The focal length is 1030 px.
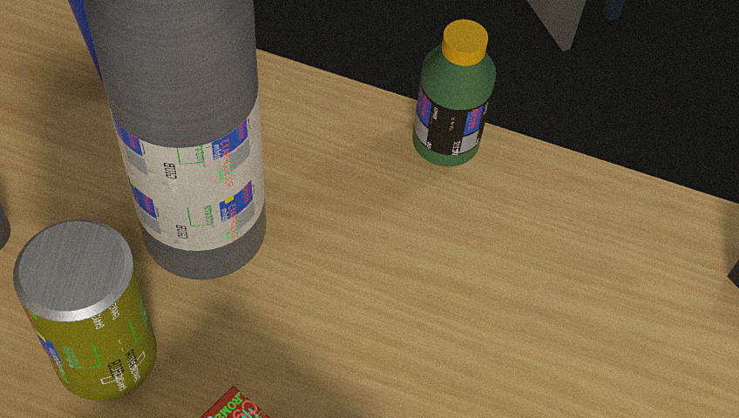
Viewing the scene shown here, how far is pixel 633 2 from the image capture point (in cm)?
171.9

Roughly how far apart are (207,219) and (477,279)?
0.198m

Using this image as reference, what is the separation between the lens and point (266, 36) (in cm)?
163.6

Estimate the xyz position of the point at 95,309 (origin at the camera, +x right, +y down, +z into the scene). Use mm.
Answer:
(-150, 55, 566)

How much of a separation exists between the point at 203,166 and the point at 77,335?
11.9cm

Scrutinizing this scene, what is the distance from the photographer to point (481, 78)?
70.8 cm

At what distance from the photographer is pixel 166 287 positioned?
710 mm

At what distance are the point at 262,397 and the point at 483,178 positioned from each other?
235 mm

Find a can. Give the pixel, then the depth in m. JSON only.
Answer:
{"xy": [87, 307], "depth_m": 0.564}

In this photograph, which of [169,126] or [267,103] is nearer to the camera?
[169,126]

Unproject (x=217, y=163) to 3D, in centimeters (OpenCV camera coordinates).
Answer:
(-8.9, -2.7, 60.7)

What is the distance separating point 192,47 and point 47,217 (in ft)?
0.890

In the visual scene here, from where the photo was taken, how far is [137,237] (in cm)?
73.0

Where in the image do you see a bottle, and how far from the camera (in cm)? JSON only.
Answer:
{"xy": [454, 96], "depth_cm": 70.9}

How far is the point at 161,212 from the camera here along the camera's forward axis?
648 mm

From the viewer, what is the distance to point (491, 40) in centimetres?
165.6

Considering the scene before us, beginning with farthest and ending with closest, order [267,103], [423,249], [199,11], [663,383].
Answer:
[267,103], [423,249], [663,383], [199,11]

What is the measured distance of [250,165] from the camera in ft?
2.097
